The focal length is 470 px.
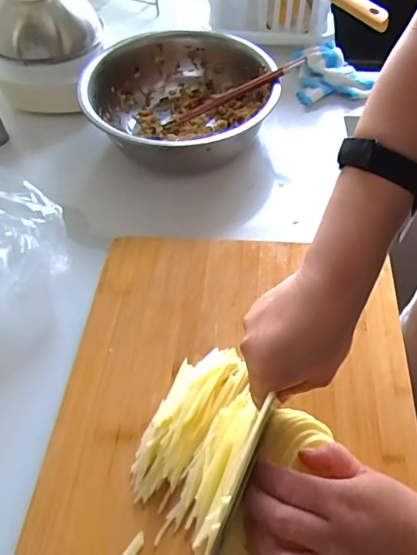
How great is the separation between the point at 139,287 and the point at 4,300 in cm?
12.9

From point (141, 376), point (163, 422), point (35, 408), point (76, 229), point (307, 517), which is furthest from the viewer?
point (76, 229)

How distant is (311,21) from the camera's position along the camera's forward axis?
73.7 cm

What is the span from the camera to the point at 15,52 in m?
0.63

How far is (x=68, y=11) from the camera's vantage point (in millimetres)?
648

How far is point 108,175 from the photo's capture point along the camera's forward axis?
63.7 cm

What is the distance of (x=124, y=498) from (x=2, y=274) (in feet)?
0.79

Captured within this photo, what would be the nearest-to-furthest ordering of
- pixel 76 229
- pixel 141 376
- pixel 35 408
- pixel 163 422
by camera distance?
pixel 163 422, pixel 141 376, pixel 35 408, pixel 76 229

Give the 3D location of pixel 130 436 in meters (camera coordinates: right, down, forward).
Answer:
(-0.062, 0.131, 0.450)

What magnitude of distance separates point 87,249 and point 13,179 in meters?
0.23

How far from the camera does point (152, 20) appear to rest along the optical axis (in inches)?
36.08

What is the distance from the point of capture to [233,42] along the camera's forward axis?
0.66 m

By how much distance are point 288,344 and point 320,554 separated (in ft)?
0.44

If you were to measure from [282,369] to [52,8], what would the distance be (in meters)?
0.58

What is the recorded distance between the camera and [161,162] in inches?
24.70

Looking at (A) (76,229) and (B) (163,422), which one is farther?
(A) (76,229)

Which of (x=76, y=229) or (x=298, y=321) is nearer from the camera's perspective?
(x=298, y=321)

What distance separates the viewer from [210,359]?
0.47 m

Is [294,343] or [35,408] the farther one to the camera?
[35,408]

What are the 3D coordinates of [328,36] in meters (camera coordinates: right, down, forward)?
(0.213, -0.432, 0.758)

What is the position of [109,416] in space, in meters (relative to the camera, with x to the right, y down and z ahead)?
(-0.081, 0.115, 0.458)

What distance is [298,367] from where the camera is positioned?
34.9 cm

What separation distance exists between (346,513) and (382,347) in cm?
17.6
